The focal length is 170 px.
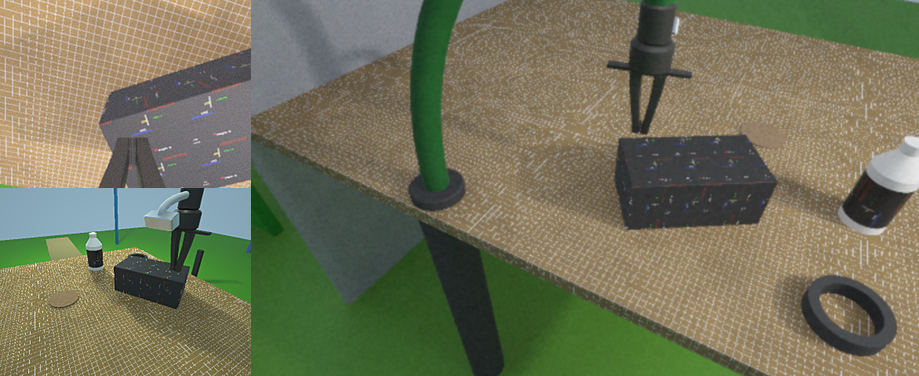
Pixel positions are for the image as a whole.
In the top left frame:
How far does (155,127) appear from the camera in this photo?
0.539 ft

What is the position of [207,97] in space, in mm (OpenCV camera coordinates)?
(75, 3, 151)

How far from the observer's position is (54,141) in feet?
0.940

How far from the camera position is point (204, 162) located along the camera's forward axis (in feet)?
0.579

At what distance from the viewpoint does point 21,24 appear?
8.90 inches

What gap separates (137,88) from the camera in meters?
0.224

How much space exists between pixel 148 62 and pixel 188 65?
5.6 cm

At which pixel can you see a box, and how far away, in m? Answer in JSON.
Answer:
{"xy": [231, 117], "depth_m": 0.157}

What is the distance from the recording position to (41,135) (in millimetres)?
283

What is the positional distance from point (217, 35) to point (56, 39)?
0.688ft

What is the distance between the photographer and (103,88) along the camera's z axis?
0.250m

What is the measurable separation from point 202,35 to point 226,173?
0.559 feet

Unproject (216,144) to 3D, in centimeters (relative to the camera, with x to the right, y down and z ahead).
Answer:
(9.3, 5.2, 16.8)

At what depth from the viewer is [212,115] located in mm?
157
